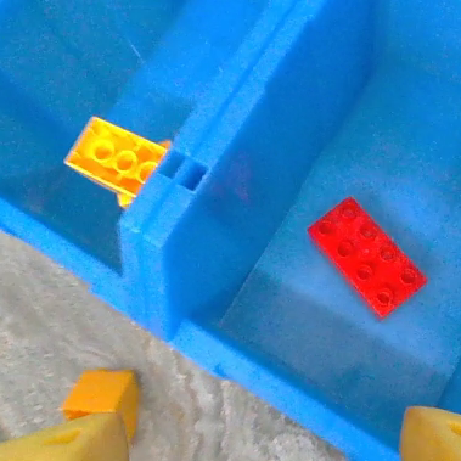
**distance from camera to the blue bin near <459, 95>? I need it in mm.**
293 mm.

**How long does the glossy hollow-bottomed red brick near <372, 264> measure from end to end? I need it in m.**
0.06 m.

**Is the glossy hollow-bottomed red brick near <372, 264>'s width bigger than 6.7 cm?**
No.

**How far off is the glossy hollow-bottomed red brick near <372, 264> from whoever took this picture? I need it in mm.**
255 mm.

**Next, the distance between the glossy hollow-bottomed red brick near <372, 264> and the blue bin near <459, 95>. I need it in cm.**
13 cm.

